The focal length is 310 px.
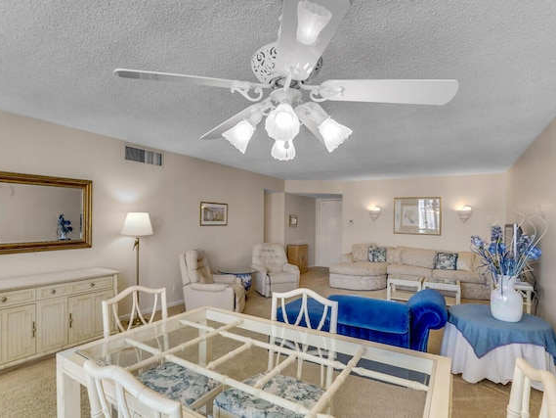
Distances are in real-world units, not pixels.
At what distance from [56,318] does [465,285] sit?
244 inches

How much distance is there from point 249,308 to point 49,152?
327 centimetres

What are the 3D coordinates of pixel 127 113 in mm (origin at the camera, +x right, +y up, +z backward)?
(-1454, 924, -2964)

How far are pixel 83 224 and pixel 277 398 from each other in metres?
3.41

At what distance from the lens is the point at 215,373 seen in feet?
4.34

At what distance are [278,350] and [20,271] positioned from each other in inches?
118

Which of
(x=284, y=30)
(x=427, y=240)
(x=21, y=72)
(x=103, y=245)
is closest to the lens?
(x=284, y=30)

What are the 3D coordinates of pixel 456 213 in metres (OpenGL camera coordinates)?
(3.76, -0.10, -6.72)

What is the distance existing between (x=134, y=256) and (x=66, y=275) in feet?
3.35

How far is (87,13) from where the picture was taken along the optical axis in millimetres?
1533

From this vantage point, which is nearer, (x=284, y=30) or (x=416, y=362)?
(x=284, y=30)

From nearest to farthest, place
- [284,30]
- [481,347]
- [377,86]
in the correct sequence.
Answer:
1. [284,30]
2. [377,86]
3. [481,347]

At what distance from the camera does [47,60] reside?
6.46 feet

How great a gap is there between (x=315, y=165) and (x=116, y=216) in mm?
3383

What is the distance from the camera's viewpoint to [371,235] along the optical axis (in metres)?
7.50

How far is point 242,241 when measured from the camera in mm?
6323

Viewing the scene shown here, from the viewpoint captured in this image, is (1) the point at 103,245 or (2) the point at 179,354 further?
(1) the point at 103,245

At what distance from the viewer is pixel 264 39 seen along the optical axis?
1770 mm

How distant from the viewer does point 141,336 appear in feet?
5.77

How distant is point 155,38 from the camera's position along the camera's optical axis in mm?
1742

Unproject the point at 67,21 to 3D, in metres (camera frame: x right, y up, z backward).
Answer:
(-1.10, 0.98, -1.59)

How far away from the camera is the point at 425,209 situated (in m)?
6.99

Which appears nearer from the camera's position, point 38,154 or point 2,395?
point 2,395
